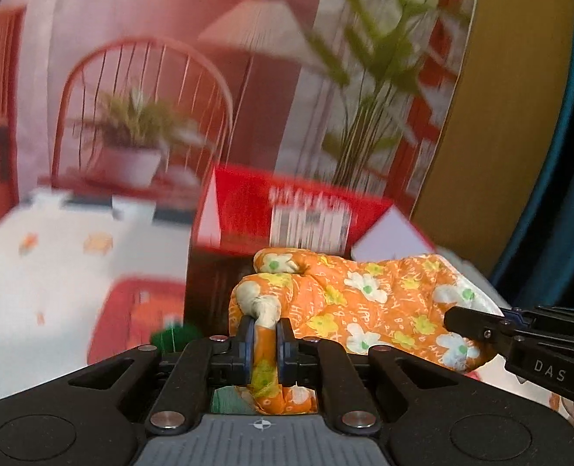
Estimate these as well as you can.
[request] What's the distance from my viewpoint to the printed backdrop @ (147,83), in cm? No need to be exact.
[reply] approx. 57cm
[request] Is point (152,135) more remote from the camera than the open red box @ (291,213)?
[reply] yes
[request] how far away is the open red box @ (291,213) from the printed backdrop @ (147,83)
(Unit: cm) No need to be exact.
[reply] approx. 40cm
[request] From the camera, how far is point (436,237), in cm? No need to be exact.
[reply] approx. 81cm
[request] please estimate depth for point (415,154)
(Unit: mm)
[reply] approx. 739mm
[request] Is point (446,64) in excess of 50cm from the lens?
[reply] yes
